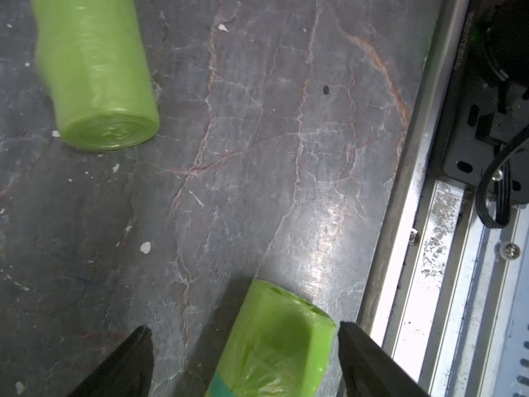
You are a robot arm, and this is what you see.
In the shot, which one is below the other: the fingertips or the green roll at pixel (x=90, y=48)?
the fingertips
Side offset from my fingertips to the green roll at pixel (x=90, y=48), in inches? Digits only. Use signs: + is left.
3.2
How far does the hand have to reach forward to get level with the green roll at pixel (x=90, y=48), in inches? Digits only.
3.2
